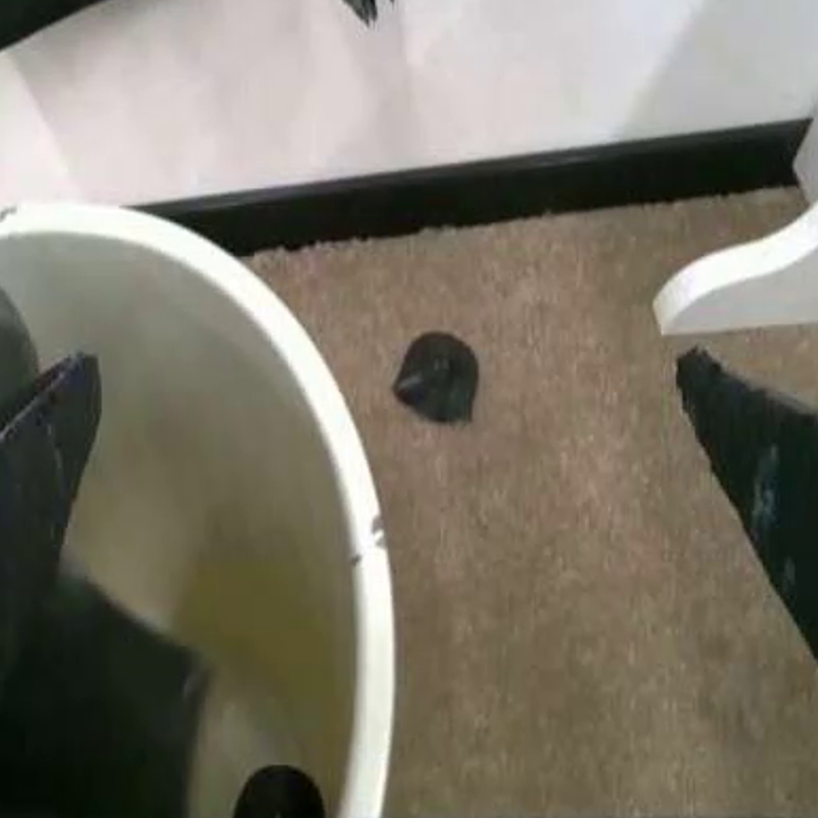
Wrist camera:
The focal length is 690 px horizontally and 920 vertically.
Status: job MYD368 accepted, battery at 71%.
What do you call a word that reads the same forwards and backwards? A palindrome
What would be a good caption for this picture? A gripper hovers over a small dark object on brown carpet, next to a pale bin.
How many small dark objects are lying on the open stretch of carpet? Just one
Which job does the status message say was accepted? MYD368
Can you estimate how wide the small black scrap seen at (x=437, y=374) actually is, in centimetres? It measures about 6.2 cm.
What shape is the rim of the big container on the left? Its rim is curved, like part of a circle or oval.
